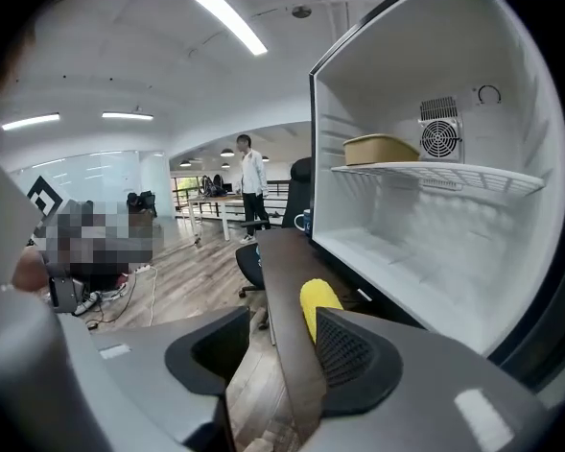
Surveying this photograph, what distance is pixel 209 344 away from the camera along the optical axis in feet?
0.19

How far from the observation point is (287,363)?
0.13 metres

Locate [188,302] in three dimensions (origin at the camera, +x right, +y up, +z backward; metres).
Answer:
(-0.854, -0.690, -1.085)

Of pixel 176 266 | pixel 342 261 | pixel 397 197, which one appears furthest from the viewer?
pixel 176 266

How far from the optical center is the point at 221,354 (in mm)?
64

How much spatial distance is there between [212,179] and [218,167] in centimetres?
214.0

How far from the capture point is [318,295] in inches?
7.22

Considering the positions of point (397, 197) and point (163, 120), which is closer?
point (397, 197)

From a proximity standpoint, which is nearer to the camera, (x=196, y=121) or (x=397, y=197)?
(x=397, y=197)

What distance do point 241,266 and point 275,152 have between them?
13.105 feet

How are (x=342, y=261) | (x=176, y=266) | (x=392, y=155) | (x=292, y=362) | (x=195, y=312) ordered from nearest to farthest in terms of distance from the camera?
(x=292, y=362) < (x=392, y=155) < (x=342, y=261) < (x=195, y=312) < (x=176, y=266)

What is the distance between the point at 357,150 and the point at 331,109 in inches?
5.89

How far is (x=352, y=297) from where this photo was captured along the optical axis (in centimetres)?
22.6

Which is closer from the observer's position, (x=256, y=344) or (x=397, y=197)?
(x=397, y=197)

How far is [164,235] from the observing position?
2799 mm

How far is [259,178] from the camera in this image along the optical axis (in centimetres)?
203.4

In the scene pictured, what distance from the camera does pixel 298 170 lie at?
1055 millimetres

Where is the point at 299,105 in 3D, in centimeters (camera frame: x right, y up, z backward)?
(34.1, 239.7, -241.4)

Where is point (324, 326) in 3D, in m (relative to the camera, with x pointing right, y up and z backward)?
(0.030, -0.071, -0.088)

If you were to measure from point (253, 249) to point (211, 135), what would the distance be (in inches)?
140.23

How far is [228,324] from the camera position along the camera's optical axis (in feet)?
0.24

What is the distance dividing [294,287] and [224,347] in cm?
21.1

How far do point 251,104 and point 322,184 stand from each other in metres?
3.53
